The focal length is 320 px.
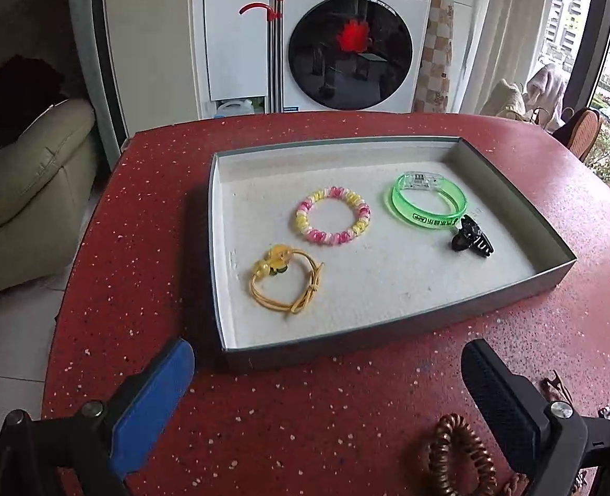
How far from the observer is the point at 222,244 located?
255 mm

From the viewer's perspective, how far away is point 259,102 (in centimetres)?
123.3

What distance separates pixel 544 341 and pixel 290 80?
121.2 cm

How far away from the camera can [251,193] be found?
31.1 cm

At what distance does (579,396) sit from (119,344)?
35.1 cm

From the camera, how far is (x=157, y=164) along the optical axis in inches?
14.32

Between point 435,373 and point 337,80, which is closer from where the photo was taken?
point 435,373

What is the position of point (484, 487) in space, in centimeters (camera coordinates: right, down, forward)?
(9.8, 13.6, 12.2)

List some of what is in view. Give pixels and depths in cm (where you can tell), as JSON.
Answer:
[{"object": "red speckled table", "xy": [324, 465], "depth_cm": 15.1}, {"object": "cream sofa", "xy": [0, 204]}, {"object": "washing machine", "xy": [350, 37], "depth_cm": 102.9}, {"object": "grey tray", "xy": [506, 293], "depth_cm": 20.0}, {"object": "yellow cord bracelet", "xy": [285, 280]}, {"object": "pink-and-yellow bead bracelet", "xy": [333, 216]}]

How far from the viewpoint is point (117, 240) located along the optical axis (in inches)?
10.75

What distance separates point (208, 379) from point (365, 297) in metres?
0.122

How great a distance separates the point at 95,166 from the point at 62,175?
27.5cm

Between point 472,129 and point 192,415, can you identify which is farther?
point 472,129

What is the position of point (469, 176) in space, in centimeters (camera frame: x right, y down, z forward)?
(19.6, -8.6, 34.3)

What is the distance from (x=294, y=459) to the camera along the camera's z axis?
153mm

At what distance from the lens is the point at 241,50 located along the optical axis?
1.043 m

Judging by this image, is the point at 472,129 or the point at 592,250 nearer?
the point at 592,250

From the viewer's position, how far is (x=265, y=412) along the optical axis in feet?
0.569
